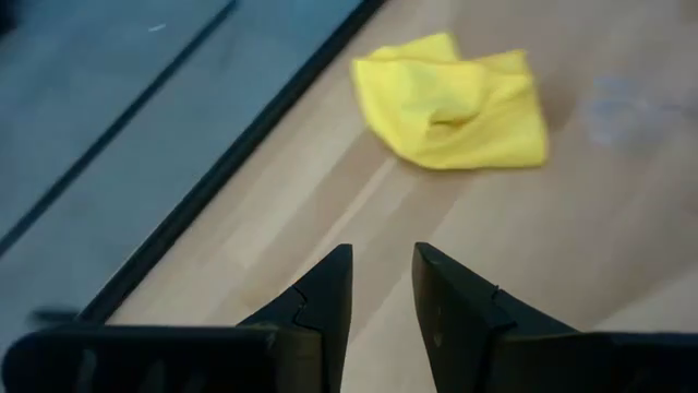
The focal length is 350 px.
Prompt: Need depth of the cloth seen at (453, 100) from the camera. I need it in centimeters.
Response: 40.1 cm

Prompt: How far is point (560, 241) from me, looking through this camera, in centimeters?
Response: 36.0 cm

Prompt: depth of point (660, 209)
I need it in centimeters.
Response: 35.5 cm

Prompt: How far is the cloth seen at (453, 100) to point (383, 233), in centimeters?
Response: 17.0 cm

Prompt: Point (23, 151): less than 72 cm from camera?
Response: nope

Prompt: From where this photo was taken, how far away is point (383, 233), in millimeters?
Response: 393 mm

